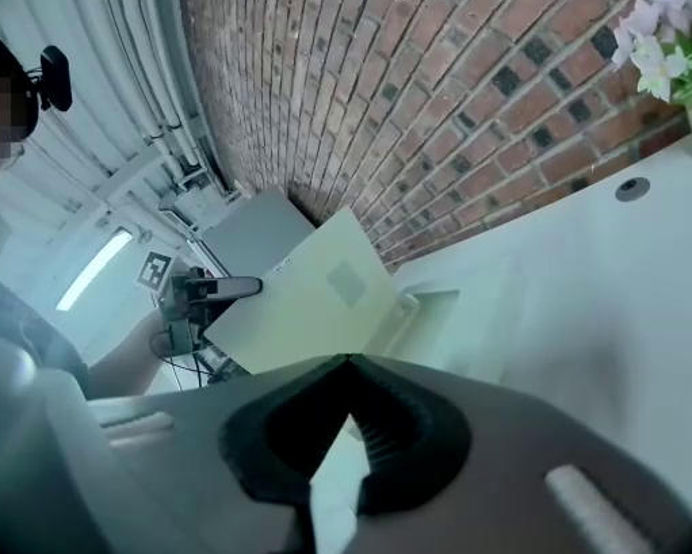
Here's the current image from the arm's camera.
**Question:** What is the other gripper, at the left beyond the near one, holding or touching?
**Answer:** It is touching the edge of a flat, pale yellow-green panel that looks like a lid.

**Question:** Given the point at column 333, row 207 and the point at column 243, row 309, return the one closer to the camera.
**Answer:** the point at column 243, row 309

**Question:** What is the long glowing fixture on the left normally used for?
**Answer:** Lighting the room

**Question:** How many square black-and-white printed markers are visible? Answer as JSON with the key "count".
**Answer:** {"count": 1}

